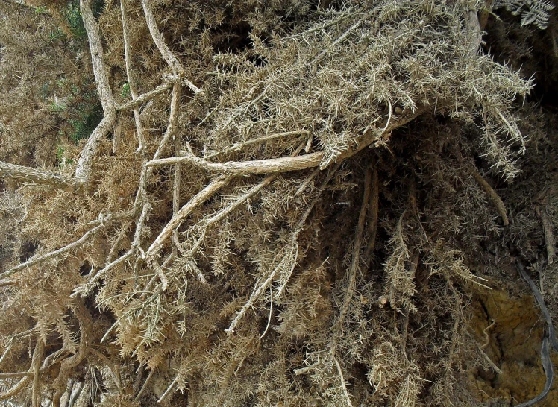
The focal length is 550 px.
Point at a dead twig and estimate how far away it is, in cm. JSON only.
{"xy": [256, 141], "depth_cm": 116.6}
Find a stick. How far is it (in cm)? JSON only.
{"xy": [283, 160], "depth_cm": 116.6}
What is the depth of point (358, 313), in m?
1.326
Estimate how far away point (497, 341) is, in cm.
169.2
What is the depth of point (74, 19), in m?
1.528
